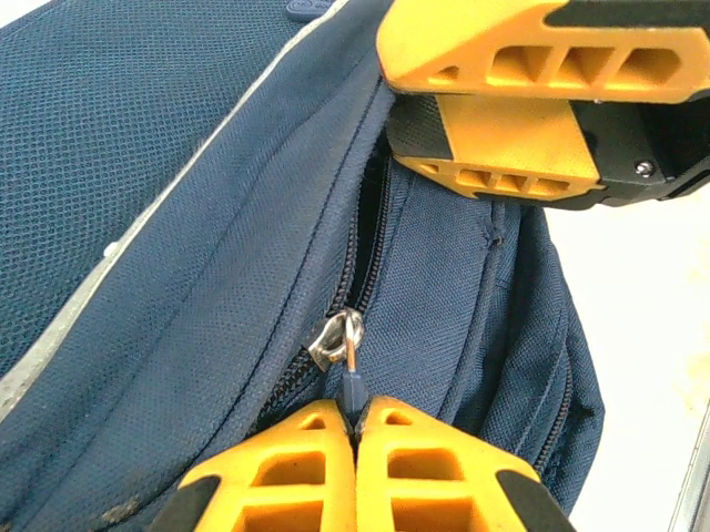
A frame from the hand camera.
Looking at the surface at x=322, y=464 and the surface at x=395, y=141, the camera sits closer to the surface at x=322, y=464.
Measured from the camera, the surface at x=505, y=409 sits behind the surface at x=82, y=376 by 1.5 inches.
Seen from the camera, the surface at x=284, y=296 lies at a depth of 3.1 inches.
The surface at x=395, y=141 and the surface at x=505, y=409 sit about 3.3 inches from each other.
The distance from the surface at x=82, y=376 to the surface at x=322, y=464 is 2.0 inches.
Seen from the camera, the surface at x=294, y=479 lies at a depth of 2.9 inches.
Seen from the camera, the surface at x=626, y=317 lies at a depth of 10.3 inches.
